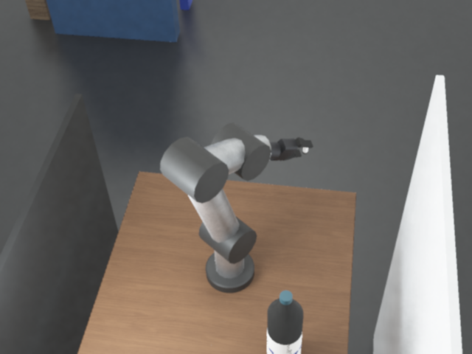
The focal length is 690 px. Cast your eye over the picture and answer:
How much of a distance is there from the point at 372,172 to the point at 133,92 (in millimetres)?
1440

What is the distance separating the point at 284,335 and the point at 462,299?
5.231ft

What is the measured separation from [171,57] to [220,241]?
8.299 feet

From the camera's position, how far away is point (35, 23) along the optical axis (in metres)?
4.435

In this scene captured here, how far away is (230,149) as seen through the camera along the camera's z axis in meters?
1.678

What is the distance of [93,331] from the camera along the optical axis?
74.89 inches

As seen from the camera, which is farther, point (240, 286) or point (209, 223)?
point (240, 286)

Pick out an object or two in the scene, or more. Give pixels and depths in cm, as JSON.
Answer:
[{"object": "bottle", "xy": [285, 325], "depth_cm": 162.4}]

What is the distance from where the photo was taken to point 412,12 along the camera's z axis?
4.382 metres

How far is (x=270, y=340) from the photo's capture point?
1708mm

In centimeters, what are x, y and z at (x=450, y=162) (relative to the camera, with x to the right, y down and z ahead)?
(110.2, -7.4, 351.2)

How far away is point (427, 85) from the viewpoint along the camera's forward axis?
3.909m

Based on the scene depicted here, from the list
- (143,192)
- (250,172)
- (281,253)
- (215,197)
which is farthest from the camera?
(143,192)

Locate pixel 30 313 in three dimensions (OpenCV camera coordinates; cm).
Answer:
(-55.7, 36.9, 185.9)

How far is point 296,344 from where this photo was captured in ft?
5.600

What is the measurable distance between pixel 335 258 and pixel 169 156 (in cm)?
71.6

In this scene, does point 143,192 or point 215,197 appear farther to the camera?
point 143,192

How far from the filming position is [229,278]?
6.437ft
